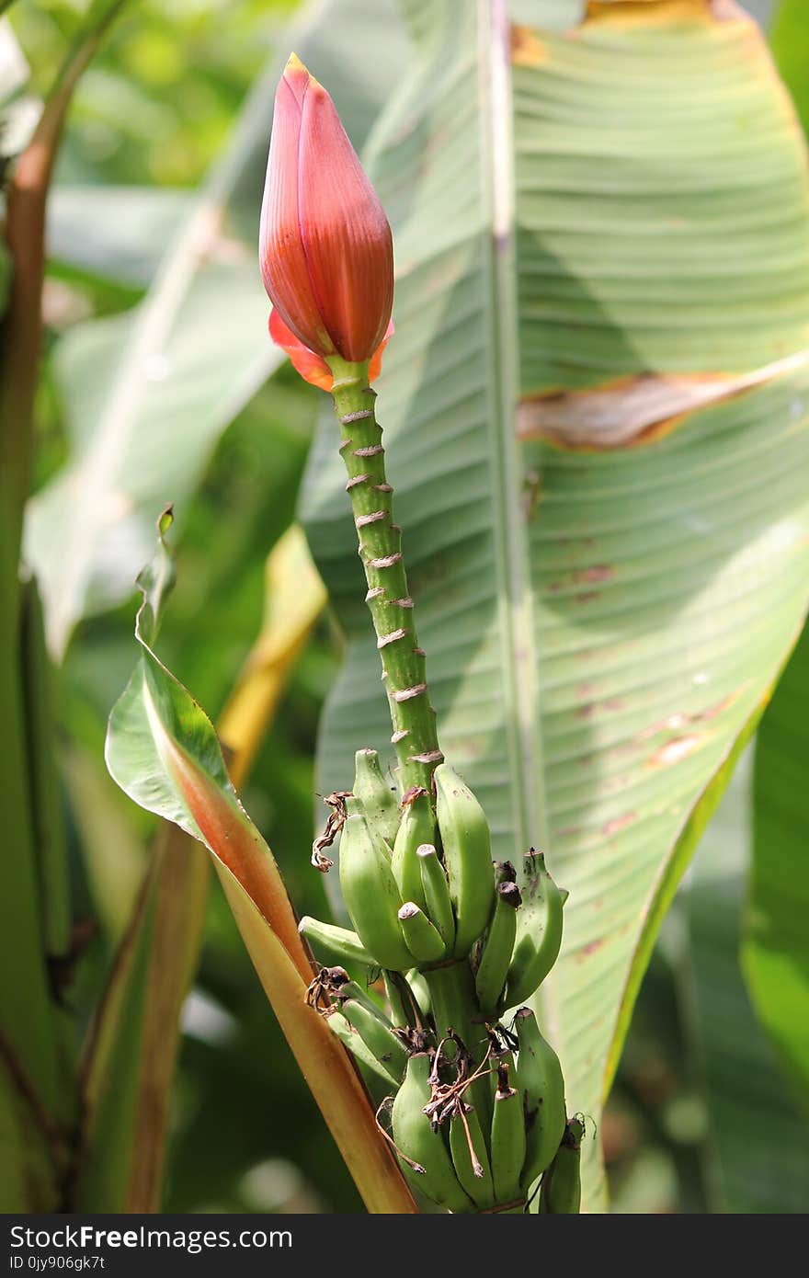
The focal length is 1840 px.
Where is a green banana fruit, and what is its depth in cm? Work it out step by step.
Location: (464, 855)
Endpoints: (446, 763), (469, 950)
Span in pixels = sqrt((469 - 446)^2 + (950 - 763)^2) = 188 px
Physical span: about 6.9 cm
Depth = focal length * physical span / span in pixels = 1840 * 6.9 / 188 = 67.5 cm
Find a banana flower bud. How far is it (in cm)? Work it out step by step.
Location: (321, 235)
Endpoints: (293, 54), (328, 383)
Span in pixels = sqrt((328 - 293)^2 + (383 - 54)^2) = 331 px
Physical span: about 12.0 cm
Depth = focal length * physical span / span in pixels = 1840 * 12.0 / 331 = 66.7 cm
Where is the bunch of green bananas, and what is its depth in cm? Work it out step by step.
Location: (450, 996)
Endpoints: (373, 750), (507, 1206)
Span in pixels = sqrt((507 - 373)^2 + (1206 - 750)^2) = 475 px
Physical span: about 17.7 cm
Depth = focal length * physical span / span in pixels = 1840 * 17.7 / 475 = 68.6 cm
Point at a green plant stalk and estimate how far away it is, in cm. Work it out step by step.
Location: (385, 577)
Endpoints: (343, 359), (431, 793)
Span in pixels = sqrt((431 - 343)^2 + (793 - 359)^2) = 443 px
Physical span: about 15.9 cm
Depth = focal length * physical span / span in pixels = 1840 * 15.9 / 443 = 66.0 cm
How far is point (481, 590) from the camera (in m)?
0.96
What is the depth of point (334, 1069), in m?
0.71
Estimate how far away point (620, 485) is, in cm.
99.1
